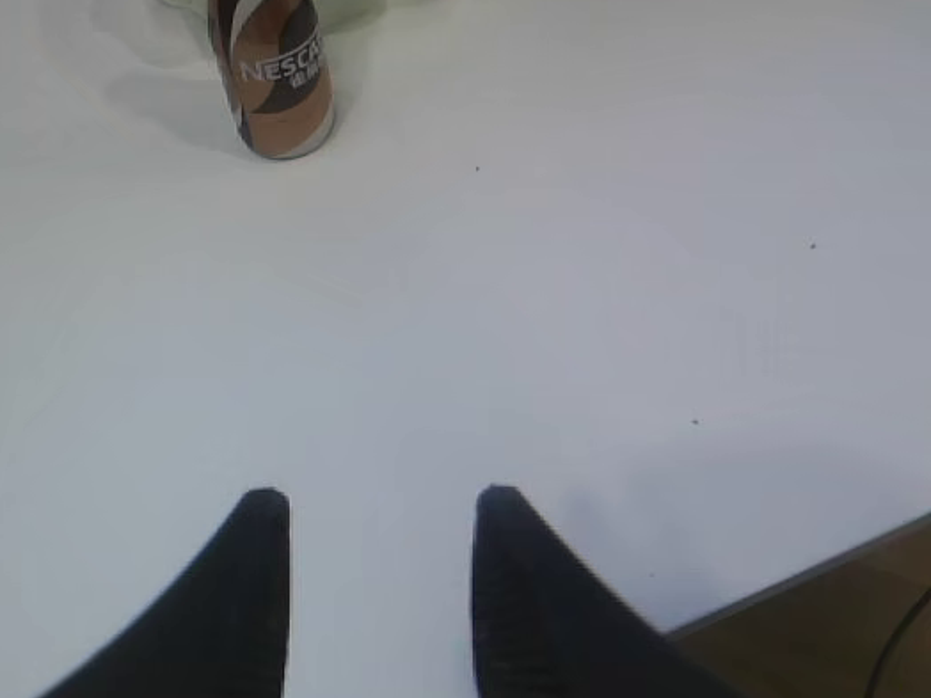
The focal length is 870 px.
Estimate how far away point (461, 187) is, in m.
0.467
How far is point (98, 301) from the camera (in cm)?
44.9
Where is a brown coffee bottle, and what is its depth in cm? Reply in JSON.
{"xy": [265, 38], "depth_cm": 43.5}
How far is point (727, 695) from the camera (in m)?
0.073
